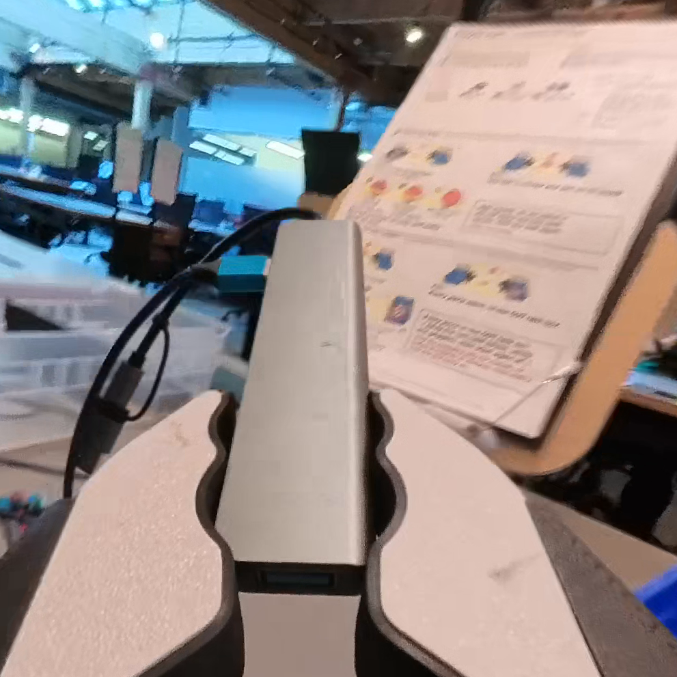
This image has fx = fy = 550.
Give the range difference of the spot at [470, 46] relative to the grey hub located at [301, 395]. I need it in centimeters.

57.1

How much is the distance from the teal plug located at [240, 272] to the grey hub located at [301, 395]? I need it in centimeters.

7.3

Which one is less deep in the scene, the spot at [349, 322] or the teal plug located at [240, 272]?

spot at [349, 322]

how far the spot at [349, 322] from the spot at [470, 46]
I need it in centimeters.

64.3

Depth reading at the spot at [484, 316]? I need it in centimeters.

49.8

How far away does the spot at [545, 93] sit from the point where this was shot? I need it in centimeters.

60.7

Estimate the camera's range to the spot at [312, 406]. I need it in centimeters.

11.5

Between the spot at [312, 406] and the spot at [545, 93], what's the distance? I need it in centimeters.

58.5

